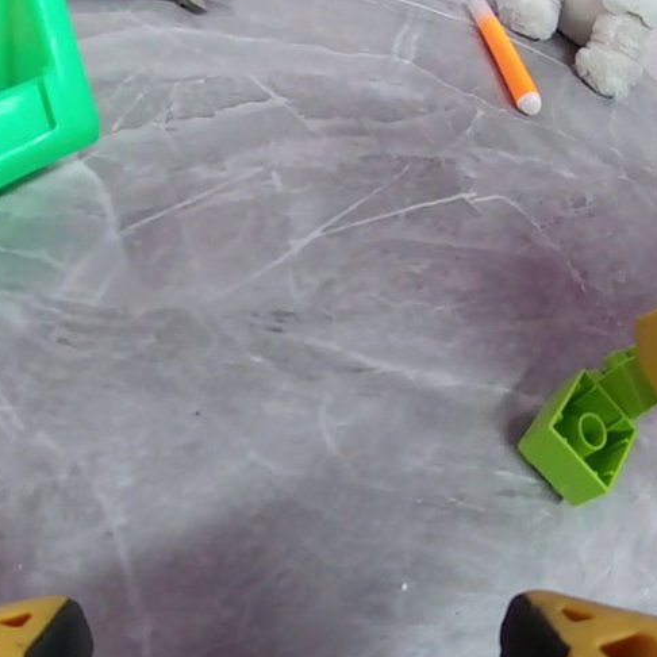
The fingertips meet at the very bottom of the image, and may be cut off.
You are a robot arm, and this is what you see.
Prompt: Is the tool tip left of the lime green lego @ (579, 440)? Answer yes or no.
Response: Yes.

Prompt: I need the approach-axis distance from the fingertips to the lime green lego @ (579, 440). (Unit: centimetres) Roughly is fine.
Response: 8

